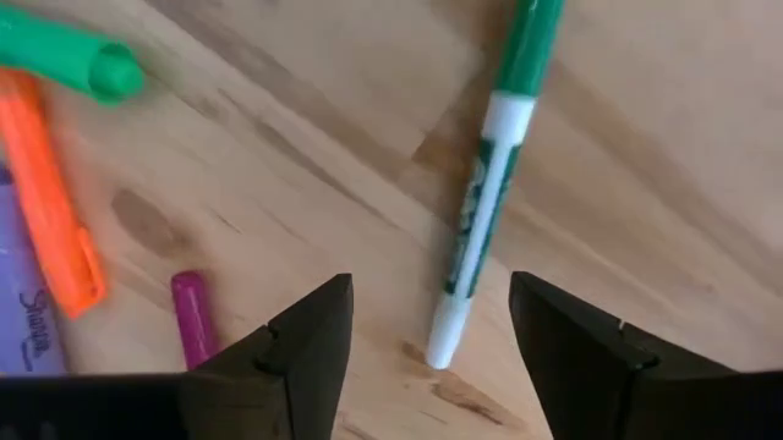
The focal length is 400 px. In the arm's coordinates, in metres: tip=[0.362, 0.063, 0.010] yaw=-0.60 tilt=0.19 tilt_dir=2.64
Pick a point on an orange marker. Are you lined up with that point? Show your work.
Orange marker: at (55, 209)
Spot straight below the gripper: (442, 257)
Error right in the picture ≈ -0.128 m
Error up in the picture ≈ 0.013 m
Picture right, in the arm's axes = (cos(yaw), sin(yaw)) = (cos(-0.60), sin(-0.60)) = (0.825, -0.565)
Picture up, in the arm's axes = (-sin(yaw), cos(yaw)) = (0.565, 0.825)
Move = error right · picture right + error up · picture up = -0.128 · (0.825, -0.565) + 0.013 · (0.565, 0.825) = (-0.098, 0.083) m
New position = tip + move = (0.362, 0.063) + (-0.098, 0.083) = (0.264, 0.146) m
Distance to move = √((-0.098)² + 0.083²) = 0.128 m
Lined up (within 0.02 m)? 0.128 ≥ 0.02, so no
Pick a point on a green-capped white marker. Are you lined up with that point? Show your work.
Green-capped white marker: at (482, 209)
Spot straight below the gripper: (442, 257)
Error right in the picture ≈ 0.011 m
Error up in the picture ≈ 0.020 m
Picture right, in the arm's axes = (cos(yaw), sin(yaw)) = (cos(-0.60), sin(-0.60)) = (0.825, -0.565)
Picture up, in the arm's axes = (-sin(yaw), cos(yaw)) = (0.565, 0.825)
Move = error right · picture right + error up · picture up = 0.011 · (0.825, -0.565) + 0.020 · (0.565, 0.825) = (0.020, 0.010) m
New position = tip + move = (0.362, 0.063) + (0.020, 0.010) = (0.382, 0.073) m
Distance to move = √(0.020² + 0.010²) = 0.022 m
Lined up (within 0.02 m)? 0.022 ≥ 0.02, so no
